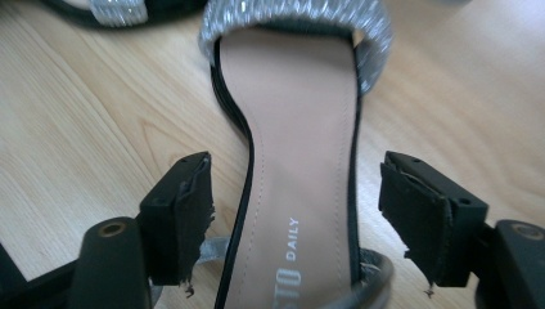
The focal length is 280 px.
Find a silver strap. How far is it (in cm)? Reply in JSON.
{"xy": [118, 13], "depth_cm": 16.2}
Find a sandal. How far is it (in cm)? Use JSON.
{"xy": [93, 13], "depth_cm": 16.9}
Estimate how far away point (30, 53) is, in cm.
18.0
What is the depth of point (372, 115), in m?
0.164
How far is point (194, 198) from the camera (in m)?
0.081
